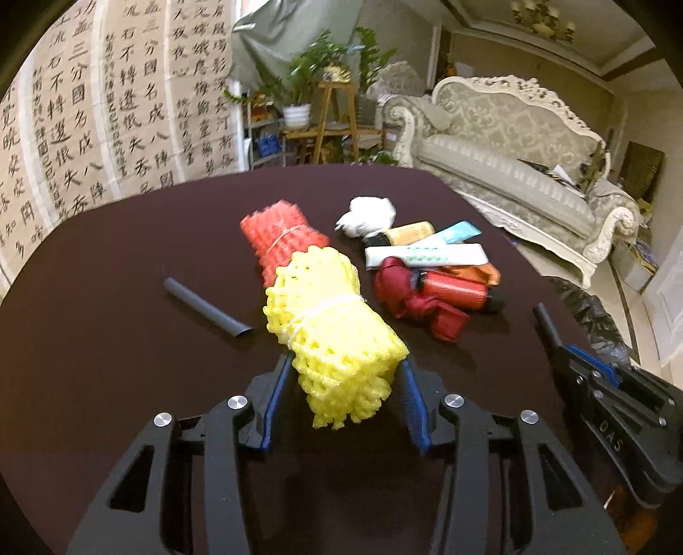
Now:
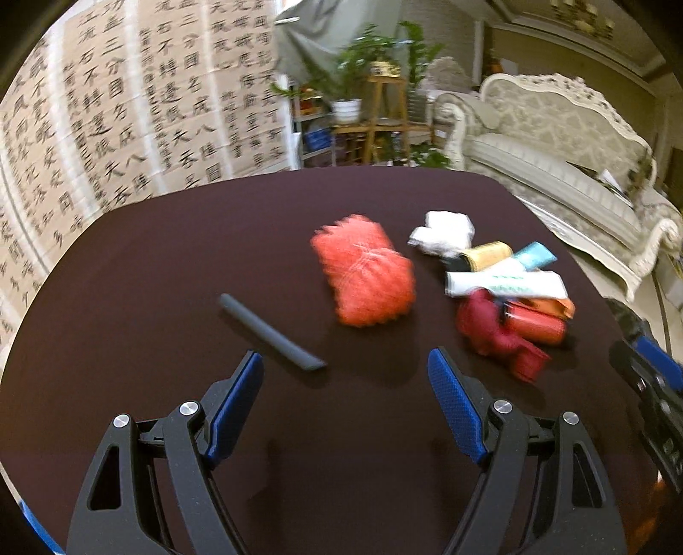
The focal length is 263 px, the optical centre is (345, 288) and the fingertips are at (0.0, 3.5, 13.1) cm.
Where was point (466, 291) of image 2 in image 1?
[380, 262]
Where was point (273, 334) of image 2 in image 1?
[209, 308]
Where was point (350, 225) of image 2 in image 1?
[273, 208]
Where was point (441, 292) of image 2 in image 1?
[363, 268]
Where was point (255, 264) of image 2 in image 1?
[196, 252]
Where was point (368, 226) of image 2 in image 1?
[285, 209]
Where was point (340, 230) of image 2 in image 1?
[264, 213]
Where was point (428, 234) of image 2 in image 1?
[352, 218]
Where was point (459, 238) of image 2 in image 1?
[382, 220]
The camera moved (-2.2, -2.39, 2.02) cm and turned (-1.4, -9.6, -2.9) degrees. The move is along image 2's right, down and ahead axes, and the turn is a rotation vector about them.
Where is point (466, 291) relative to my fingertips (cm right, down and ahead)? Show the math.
Match in image 1: (380, 262)
Lens distortion: too large to triangulate
Estimated depth ≈ 16.9 cm
Right of the camera ≈ 8.4 cm
Down from the camera ≈ 0.2 cm
Offset = (right, down, depth) − fingertips = (8.4, 0.2, 16.9) − (0.0, 3.5, 13.1) = (8.4, -3.3, 3.8) cm
Between the fingers? no
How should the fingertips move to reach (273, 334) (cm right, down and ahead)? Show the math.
Match in image 1: (209, 308)
Lens distortion: large, but it has little effect on this depth
Without the rotation = (209, 308) rotated by (1.4, 9.6, 2.9) degrees = (260, 295)
Disparity in y = 295 − 334 = -39 px
Pixels from centre = 295 − 288 = 7 px
Depth = (focal length × move down − pixels from centre × move ahead) / disparity = (263 × (-2.39) − 7 × 2.02) / (-39) = (-628.57 − 14.14) / (-39) = -642.71 / (-39) = 16.5 cm
Right of the camera ≈ -4.7 cm
Down from the camera ≈ 3.0 cm
Offset = (right, down, depth) − fingertips = (-4.7, 3.0, 16.5) − (0.0, 3.5, 13.1) = (-4.7, -0.5, 3.4) cm
Between the fingers? no
